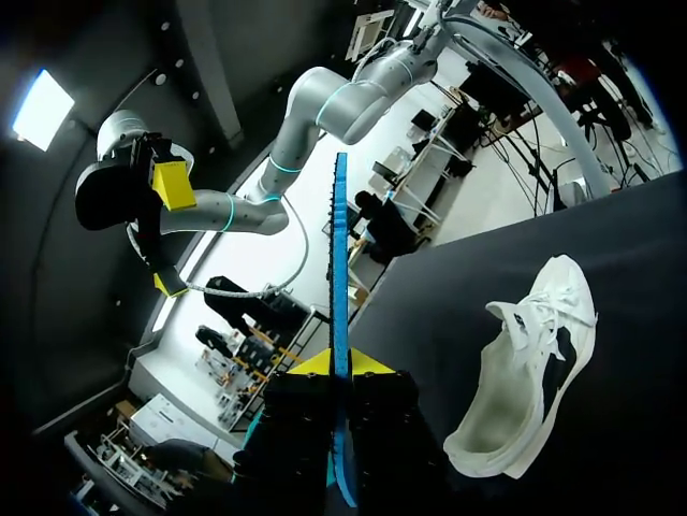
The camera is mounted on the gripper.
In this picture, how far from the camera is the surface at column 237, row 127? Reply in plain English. The depth of the surface at column 237, row 127 is 238.9 cm.
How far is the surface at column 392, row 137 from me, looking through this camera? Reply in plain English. Relative to the camera, the surface at column 392, row 137 sits at a depth of 364.3 cm.
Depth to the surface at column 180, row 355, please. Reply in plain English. The camera is separated from the surface at column 180, row 355 by 285.3 cm.
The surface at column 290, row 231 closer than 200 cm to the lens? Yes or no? no
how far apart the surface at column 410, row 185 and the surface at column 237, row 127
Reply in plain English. A straight line from the surface at column 410, row 185 to the surface at column 237, row 127 would be 290.6 cm long.
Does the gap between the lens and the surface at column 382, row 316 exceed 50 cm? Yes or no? yes
